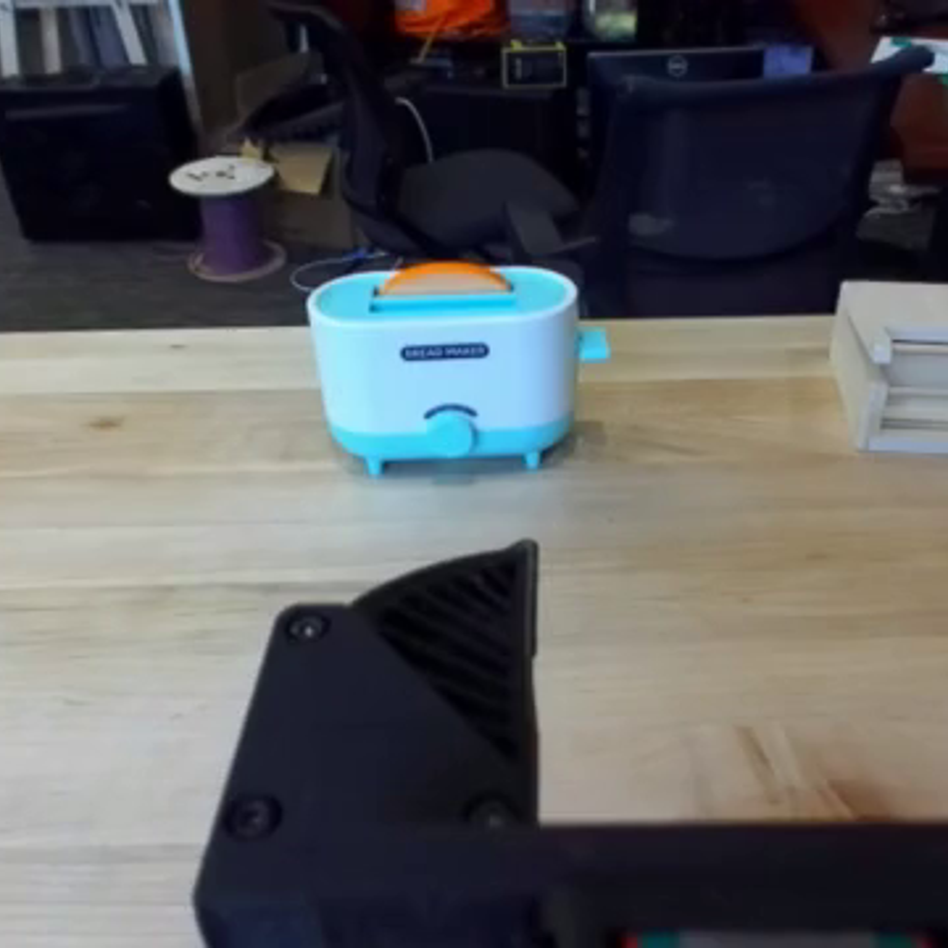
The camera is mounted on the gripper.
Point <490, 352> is 6.6 centimetres above the table.
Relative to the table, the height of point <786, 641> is 0.0 centimetres.
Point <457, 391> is 4.9 centimetres above the table.
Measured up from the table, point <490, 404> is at 3.9 centimetres.
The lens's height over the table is 29.5 centimetres.
